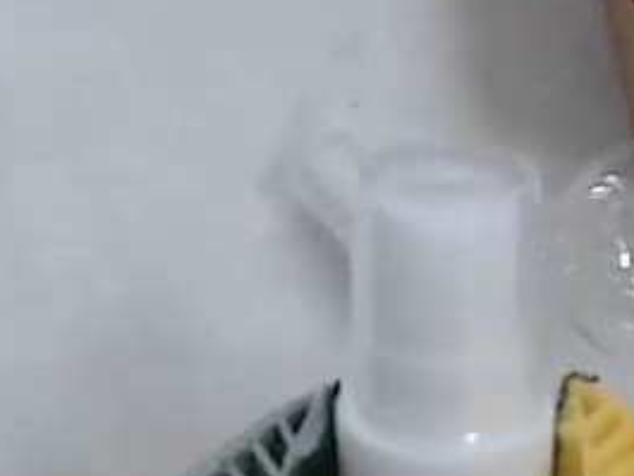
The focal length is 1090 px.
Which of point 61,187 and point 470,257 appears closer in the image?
point 470,257

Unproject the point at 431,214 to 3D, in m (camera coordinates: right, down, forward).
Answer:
(0.012, -0.002, 0.111)

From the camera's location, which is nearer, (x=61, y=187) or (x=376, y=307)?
(x=376, y=307)

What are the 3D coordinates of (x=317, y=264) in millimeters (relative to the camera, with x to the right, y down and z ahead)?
(0, 5, 226)

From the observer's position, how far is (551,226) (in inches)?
8.41

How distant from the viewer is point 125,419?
223mm

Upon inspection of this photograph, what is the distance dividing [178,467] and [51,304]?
0.047m

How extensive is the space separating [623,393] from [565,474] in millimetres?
86

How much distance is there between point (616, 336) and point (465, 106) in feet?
0.201

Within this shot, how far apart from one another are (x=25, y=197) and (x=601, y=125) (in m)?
0.127

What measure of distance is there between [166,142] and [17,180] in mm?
34

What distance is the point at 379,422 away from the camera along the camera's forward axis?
0.382 feet

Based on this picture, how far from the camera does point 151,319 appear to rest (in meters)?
0.230

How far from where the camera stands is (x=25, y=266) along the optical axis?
0.241m

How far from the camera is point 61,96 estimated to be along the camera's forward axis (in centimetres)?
25.5

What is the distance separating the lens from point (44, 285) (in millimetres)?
238

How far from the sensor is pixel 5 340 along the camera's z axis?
0.772 ft

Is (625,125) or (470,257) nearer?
(470,257)

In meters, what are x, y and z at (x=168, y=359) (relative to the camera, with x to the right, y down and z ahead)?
(-0.030, 0.025, 0.225)

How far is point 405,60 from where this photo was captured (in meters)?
0.240
